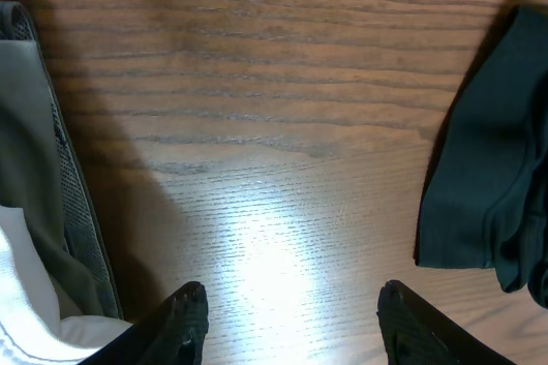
1. Pushing the dark fabric seen at 522,205 from its left side in the image, would it travel toward the middle or the edge of the photo?
the edge
2. Which way should the gripper drift, right or left, to bump into the dark fabric seen at 522,205?
right
3. If the robot turns its camera a little to the right, does the cloth seen at 19,164 move toward the middle of the view?
no
